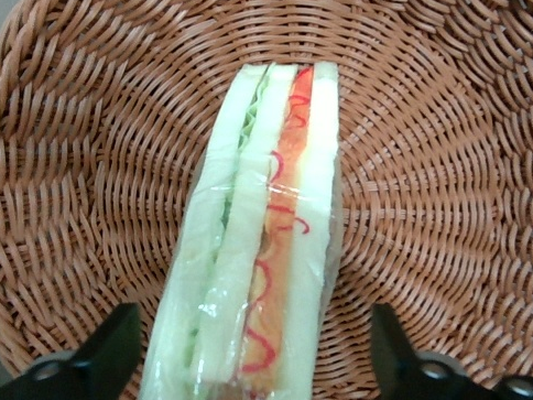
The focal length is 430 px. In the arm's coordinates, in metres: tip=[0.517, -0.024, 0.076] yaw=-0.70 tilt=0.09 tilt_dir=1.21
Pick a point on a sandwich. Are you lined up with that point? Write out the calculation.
Sandwich: pixel (253, 270)
Where the gripper would land: (258, 313)
Gap right in the image ~ 0.002 m
Gap up in the image ~ 0.027 m
Image right, in the arm's axes = (cos(yaw), sin(yaw)) = (cos(-0.70), sin(-0.70)) = (0.765, -0.644)
Image up, in the arm's axes = (-sin(yaw), cos(yaw)) = (0.644, 0.765)
Move = gap right * image right + gap up * image up = 0.002 * (0.765, -0.644) + 0.027 * (0.644, 0.765) = (0.019, 0.019) m
New position = tip + move = (0.517, -0.024) + (0.019, 0.019) = (0.536, -0.005) m
Distance to move = sqrt(0.019**2 + 0.019**2) = 0.027 m
Lined up (within 0.02 m)? 0.027 >= 0.02, so no
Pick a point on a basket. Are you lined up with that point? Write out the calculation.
Basket: pixel (508, 182)
Where the gripper would land: (258, 313)
Gap right in the image ~ 0.120 m
Gap up in the image ~ 0.044 m
Image right, in the arm's axes = (cos(yaw), sin(yaw)) = (cos(-0.70), sin(-0.70)) = (0.765, -0.644)
Image up, in the arm's axes = (-sin(yaw), cos(yaw)) = (0.644, 0.765)
Move = gap right * image right + gap up * image up = 0.120 * (0.765, -0.644) + 0.044 * (0.644, 0.765) = (0.120, -0.044) m
New position = tip + move = (0.517, -0.024) + (0.120, -0.044) = (0.637, -0.068) m
Distance to move = sqrt(0.120**2 + (-0.044)**2) = 0.128 m
Lined up (within 0.02 m)? 0.128 >= 0.02, so no
